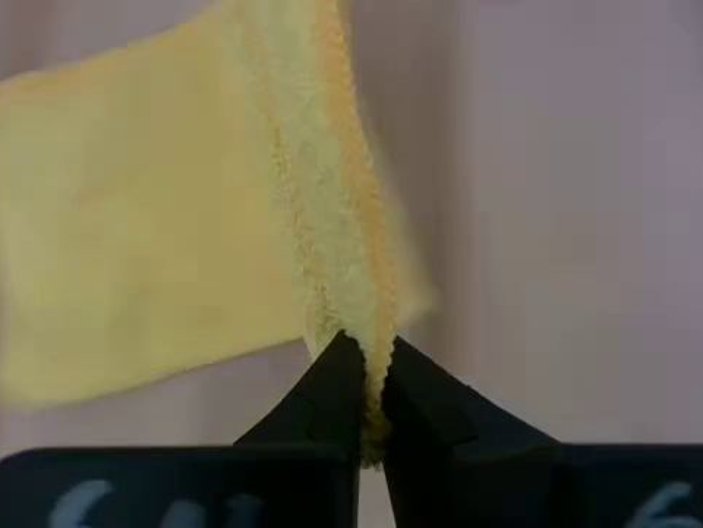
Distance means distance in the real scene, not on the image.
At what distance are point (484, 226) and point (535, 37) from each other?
0.268 ft

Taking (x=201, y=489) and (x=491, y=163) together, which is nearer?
(x=201, y=489)

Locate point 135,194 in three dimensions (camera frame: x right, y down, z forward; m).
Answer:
(-0.093, -0.030, 0.197)

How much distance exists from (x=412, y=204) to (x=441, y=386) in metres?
0.127

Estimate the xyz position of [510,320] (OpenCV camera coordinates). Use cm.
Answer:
(6.1, 2.2, 18.9)

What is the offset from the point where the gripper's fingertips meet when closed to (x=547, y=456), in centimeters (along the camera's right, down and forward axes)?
(1.3, -0.5, -7.2)

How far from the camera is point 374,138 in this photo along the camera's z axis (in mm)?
199

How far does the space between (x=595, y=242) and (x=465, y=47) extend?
9.5 centimetres

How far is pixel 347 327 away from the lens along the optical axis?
0.351ft

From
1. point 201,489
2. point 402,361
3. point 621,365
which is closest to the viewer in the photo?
point 201,489

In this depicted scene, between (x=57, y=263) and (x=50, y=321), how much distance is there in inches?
1.01

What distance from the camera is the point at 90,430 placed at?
19.1 centimetres

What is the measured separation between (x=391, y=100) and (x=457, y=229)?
61 millimetres

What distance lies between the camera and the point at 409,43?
0.202 metres

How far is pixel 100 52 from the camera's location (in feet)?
0.686

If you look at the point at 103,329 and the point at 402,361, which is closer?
the point at 402,361

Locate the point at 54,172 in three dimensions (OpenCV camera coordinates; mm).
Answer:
(-132, -41, 201)

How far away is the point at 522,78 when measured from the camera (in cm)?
19.8

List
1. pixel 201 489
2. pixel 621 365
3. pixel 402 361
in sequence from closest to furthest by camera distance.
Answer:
pixel 201 489
pixel 402 361
pixel 621 365

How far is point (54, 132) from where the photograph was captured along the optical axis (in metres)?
0.203

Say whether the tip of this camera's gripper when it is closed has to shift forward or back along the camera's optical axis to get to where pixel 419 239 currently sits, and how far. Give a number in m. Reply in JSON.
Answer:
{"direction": "forward", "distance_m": 0.084}

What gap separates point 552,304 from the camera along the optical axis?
18.9 cm

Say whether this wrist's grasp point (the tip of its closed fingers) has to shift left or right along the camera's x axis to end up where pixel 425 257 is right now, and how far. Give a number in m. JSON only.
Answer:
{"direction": "right", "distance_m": 0.027}

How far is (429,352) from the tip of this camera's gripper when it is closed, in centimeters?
8.5

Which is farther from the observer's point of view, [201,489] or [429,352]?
[429,352]

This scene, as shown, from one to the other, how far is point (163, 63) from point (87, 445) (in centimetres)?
16.7

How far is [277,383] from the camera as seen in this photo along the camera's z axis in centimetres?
19.0
